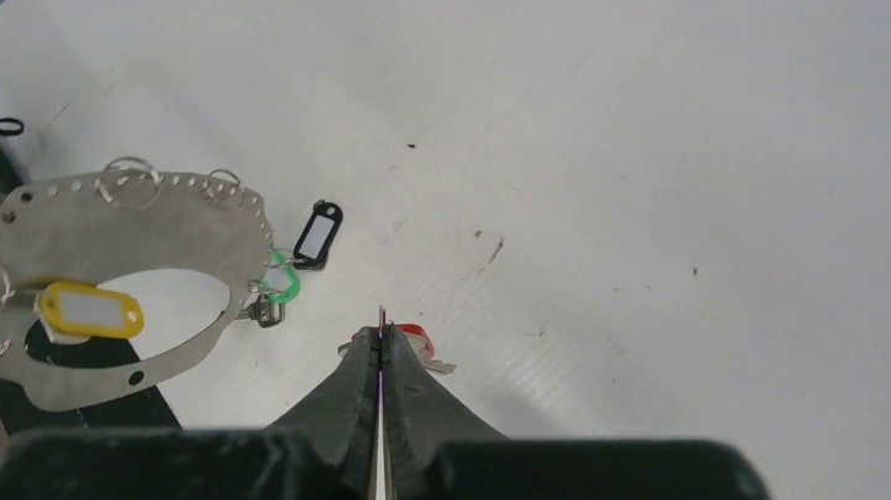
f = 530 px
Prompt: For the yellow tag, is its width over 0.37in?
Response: Yep.

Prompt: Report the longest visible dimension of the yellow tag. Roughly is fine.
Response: It's about 2in long.

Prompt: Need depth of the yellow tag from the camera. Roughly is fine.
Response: The depth is 9in.

